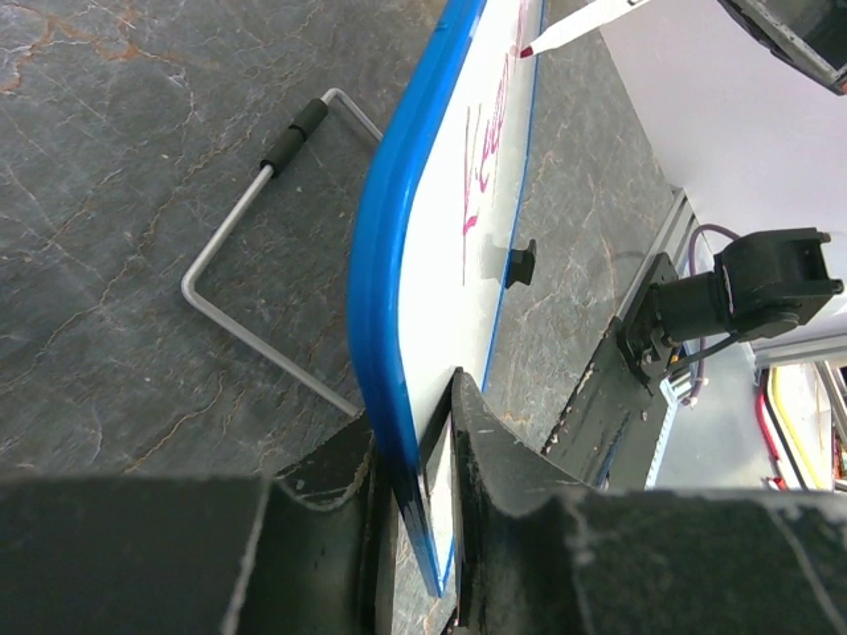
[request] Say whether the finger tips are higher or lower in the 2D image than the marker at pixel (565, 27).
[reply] In the 2D image, the finger tips appear lower than the marker at pixel (565, 27).
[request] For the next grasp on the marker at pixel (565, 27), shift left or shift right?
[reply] For the marker at pixel (565, 27), it's right.
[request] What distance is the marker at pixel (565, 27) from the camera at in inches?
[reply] 7.8 inches.
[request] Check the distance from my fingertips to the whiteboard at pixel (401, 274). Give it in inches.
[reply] Close to 3.5 inches.
